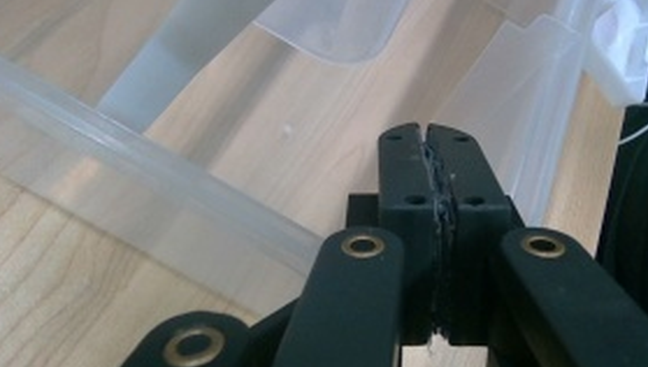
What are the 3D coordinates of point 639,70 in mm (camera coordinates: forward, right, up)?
(192, 130, 46)

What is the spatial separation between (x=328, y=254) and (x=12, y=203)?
15.9 cm

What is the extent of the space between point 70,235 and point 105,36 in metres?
0.09

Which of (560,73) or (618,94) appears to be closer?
(560,73)

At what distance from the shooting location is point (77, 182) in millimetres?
168

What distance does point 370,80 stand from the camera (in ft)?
0.81

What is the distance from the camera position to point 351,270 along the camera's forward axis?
72mm

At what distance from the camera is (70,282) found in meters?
0.18

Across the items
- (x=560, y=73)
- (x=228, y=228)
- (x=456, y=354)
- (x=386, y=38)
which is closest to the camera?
(x=228, y=228)

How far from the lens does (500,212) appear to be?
83 mm

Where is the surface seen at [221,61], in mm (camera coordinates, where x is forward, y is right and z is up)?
(233, -45, 55)

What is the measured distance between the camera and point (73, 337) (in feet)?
0.58

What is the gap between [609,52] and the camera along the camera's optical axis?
188 mm

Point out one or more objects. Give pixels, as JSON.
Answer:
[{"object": "white handle", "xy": [207, 8]}]

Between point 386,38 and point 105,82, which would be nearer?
point 105,82

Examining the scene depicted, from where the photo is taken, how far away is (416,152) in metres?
0.11

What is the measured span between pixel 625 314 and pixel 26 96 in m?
0.11

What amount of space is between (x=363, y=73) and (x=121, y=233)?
0.13m
